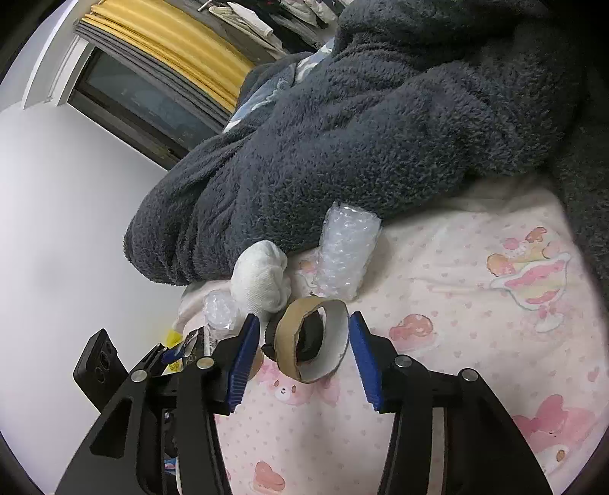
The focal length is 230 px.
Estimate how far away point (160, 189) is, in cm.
27.2
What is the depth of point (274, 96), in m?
0.45
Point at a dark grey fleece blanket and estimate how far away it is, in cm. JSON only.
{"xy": [430, 93], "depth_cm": 10.3}
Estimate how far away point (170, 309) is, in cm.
126.8
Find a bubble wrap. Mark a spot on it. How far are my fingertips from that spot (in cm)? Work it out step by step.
Where the fingertips would meet: at (305, 321), depth ≈ 12.9 cm
Bubble wrap: at (349, 234), depth ≈ 14.1 cm
Ahead = object depth − fingertip depth = 14.1 − 12.9 = 1.2 cm
Right of the fingertips ≈ 2.7 cm
Down from the fingertips ≈ -5.0 cm
Straight-line distance = √(ahead² + right² + down²) = √(1.2² + 2.7² + (-5.0)²) = 5.8 cm
